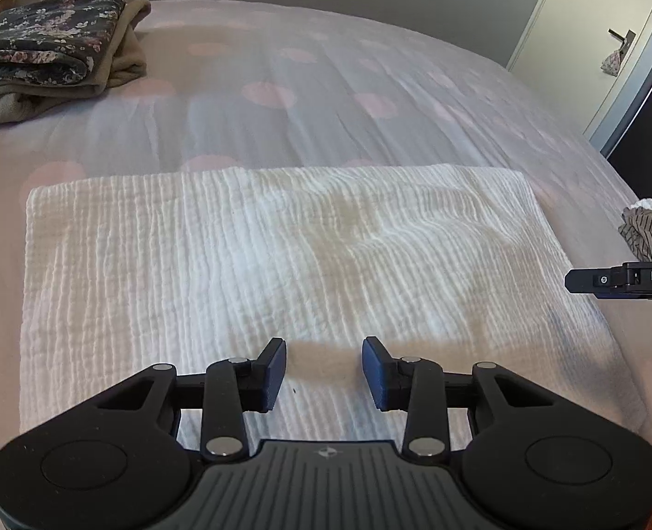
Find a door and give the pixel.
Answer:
(602,38)

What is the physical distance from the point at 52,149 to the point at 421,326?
35.9 cm

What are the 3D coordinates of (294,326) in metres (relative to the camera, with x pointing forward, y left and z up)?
(0.175, 0.016, -0.032)

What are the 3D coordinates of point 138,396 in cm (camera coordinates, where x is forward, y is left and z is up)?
(8.1, 5.2, -3.6)

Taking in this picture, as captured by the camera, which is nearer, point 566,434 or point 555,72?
point 566,434

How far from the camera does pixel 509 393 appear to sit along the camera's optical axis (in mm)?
79

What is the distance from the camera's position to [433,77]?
61.6 centimetres

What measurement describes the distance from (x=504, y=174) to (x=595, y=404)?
0.875 feet

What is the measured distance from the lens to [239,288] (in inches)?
7.38

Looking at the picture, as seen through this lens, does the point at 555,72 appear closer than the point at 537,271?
No

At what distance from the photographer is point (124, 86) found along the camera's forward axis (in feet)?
1.089

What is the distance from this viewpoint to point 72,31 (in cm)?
26.5

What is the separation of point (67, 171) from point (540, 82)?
2.441m

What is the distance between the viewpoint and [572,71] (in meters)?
1.431

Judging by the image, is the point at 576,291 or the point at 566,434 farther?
the point at 576,291

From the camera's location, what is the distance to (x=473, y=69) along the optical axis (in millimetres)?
811

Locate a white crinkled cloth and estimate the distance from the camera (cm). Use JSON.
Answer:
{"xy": [278, 269], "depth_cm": 19.7}

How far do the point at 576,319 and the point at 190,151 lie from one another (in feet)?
1.311

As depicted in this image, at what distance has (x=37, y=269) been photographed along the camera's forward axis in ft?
0.516
